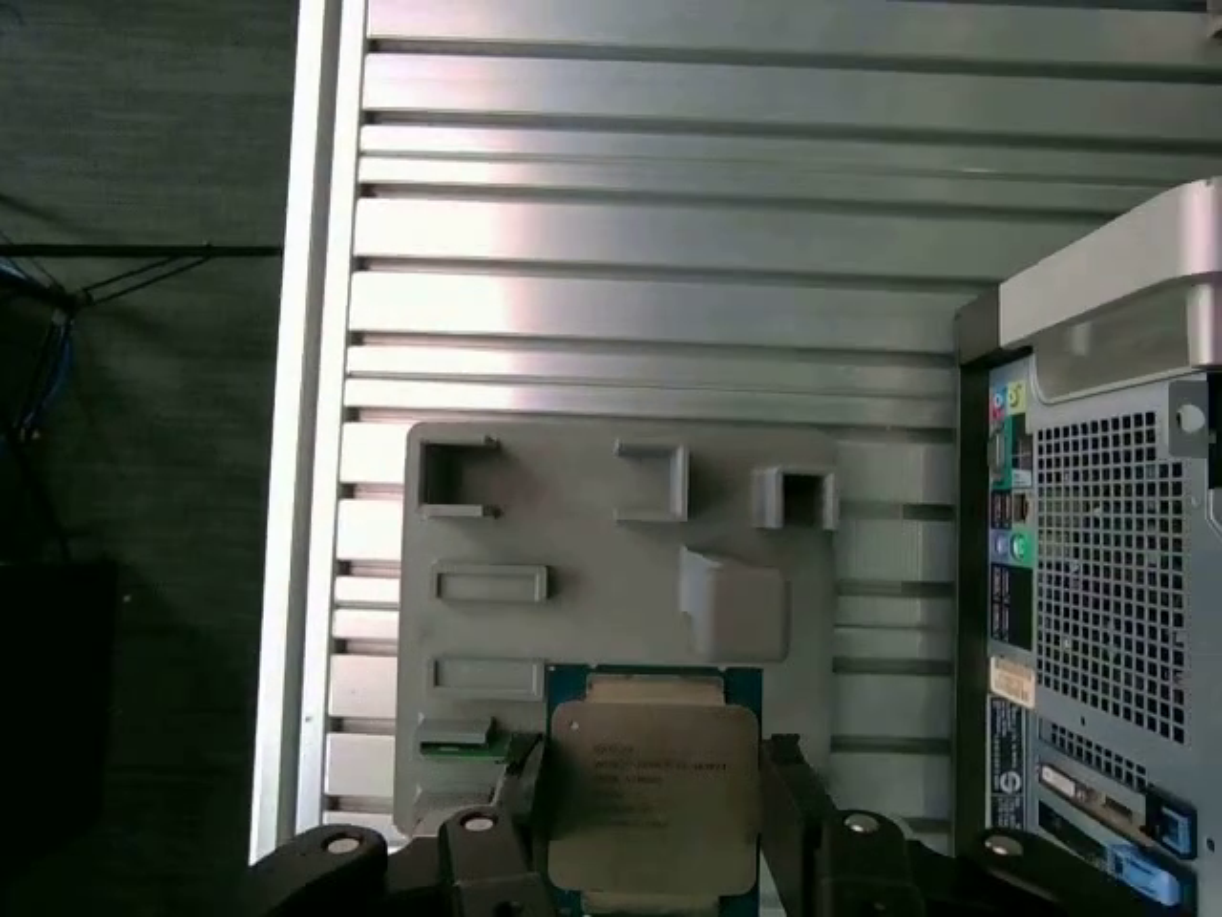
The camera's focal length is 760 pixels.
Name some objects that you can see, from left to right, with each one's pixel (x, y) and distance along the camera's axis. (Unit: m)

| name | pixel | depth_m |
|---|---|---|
| gray plastic block | [438, 465] | 0.371 |
| gray plastic block | [451, 581] | 0.373 |
| gray plastic block | [459, 732] | 0.355 |
| gray plastic block | [676, 457] | 0.350 |
| gray plastic block | [737, 612] | 0.242 |
| gray plastic block | [781, 495] | 0.344 |

